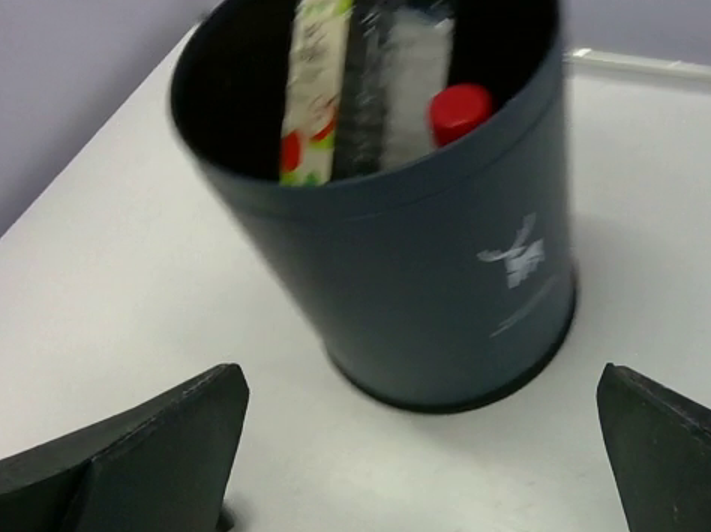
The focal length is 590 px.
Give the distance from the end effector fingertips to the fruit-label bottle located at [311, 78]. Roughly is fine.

9 in.

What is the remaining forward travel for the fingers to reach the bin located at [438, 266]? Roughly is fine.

5 in.

